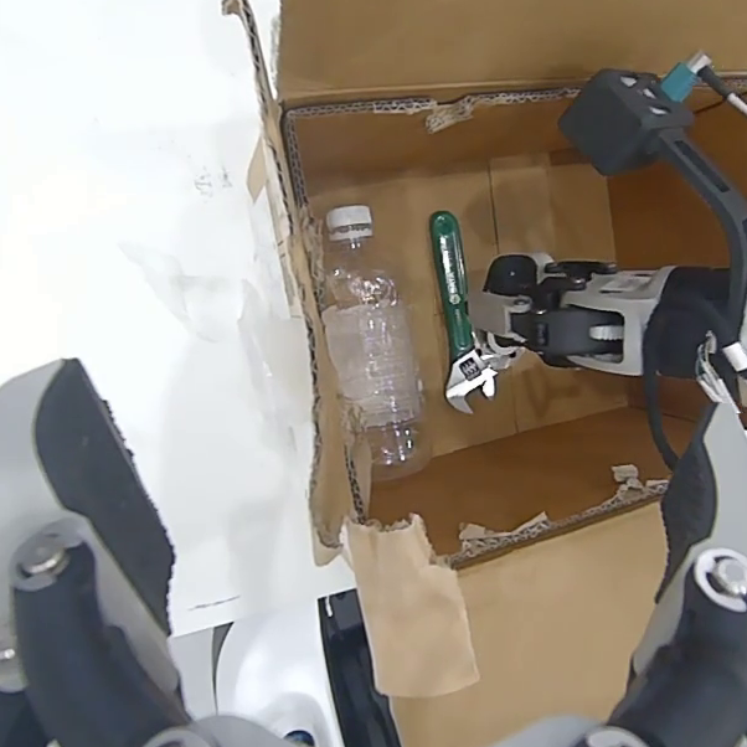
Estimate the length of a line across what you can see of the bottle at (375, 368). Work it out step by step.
True span ≈ 18.7 cm
Opposite edges: (341, 207), (399, 476)
Apparent span = √((399 − 341)² + (476 − 207)²) = 275 px
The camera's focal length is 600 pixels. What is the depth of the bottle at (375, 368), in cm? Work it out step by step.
Depth = focal length × true span / apparent span = 600 × 18.7 / 275 = 40.8 cm
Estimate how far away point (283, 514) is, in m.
0.446
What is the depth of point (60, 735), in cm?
6.5
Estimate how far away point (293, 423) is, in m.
0.440
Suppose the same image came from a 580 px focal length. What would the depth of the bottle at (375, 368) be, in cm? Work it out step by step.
Depth = focal length × true span / apparent span = 580 × 18.7 / 275 = 39.4 cm
